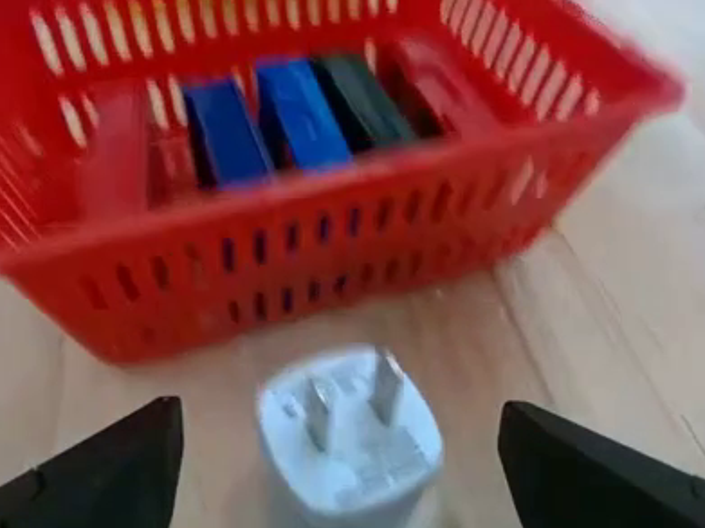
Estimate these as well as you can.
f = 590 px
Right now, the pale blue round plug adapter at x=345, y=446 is 0.008 metres from the gripper tips.
